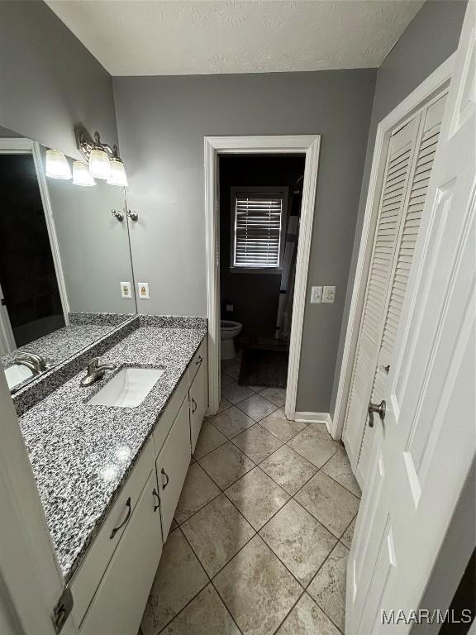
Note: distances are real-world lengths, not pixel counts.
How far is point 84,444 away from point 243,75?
2.03m

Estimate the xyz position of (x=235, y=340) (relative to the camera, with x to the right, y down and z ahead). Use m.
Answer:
(-0.03, 0.34, 3.70)

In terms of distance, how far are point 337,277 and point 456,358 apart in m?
1.38

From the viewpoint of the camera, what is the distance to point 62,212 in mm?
1251

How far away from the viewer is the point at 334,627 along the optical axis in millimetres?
1001

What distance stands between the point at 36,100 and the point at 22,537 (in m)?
1.55

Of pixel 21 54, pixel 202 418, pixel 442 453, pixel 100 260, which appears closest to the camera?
pixel 442 453

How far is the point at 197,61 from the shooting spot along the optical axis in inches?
52.9

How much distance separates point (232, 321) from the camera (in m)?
3.59

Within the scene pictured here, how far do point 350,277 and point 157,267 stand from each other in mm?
1378

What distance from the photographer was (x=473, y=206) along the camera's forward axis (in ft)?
1.44

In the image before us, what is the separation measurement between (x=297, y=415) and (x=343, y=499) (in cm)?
68

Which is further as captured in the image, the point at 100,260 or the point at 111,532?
the point at 100,260

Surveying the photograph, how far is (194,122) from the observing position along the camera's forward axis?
1.53 m

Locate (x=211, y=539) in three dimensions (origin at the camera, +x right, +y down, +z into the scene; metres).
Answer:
(-0.14, 1.16, 1.28)

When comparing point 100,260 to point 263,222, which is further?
point 263,222

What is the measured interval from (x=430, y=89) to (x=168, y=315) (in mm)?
1804

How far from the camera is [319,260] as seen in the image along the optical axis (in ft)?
5.61

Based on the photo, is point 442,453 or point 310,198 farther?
point 310,198

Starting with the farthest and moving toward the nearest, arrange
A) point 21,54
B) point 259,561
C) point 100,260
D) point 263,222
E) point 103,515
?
1. point 263,222
2. point 100,260
3. point 259,561
4. point 21,54
5. point 103,515

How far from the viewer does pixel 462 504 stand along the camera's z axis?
398 millimetres

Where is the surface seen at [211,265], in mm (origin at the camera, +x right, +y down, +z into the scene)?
(-187, -371, 1761)

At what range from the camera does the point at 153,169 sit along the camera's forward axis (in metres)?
1.62
